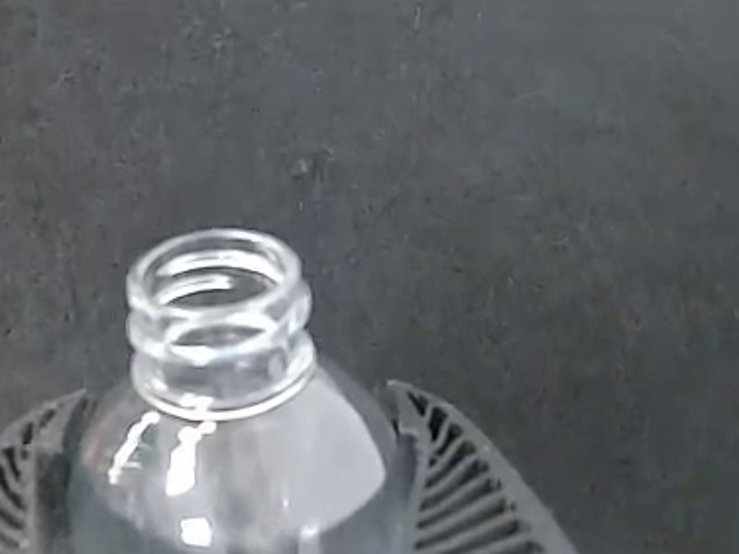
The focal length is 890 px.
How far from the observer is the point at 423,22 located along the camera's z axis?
11.00 inches

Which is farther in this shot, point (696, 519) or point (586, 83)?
point (586, 83)

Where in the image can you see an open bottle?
[219,354]

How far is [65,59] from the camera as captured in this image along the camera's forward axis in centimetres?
26.4

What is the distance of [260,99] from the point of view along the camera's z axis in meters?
0.264

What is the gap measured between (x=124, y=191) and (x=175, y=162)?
0.017 metres

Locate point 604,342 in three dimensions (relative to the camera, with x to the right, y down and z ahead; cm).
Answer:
(6.1, 1.7, 24.4)

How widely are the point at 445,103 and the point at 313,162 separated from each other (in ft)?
0.143

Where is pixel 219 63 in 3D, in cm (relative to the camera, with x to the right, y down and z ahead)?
(-4.5, -6.5, 26.8)

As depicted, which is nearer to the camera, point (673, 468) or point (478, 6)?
point (673, 468)

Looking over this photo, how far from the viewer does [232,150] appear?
25.7 centimetres

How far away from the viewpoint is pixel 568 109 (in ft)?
0.890

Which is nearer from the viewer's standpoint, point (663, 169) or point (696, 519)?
point (696, 519)

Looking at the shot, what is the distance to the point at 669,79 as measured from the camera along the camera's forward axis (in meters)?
0.278

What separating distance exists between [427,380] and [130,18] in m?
0.144

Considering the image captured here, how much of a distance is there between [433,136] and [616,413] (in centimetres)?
9.2

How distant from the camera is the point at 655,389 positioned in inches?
9.45

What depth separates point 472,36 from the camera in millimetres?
279
